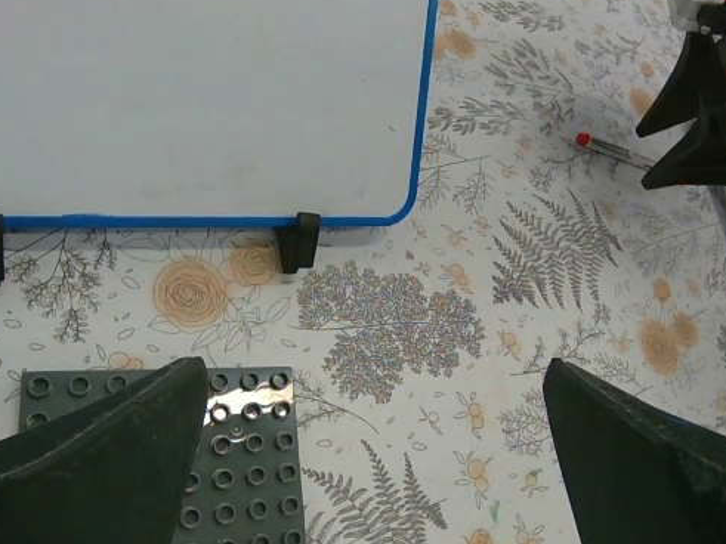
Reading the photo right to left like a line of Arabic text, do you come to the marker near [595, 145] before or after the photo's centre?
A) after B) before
B)
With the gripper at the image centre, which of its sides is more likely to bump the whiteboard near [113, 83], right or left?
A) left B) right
A)
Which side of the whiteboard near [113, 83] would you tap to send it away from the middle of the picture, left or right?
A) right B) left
A)
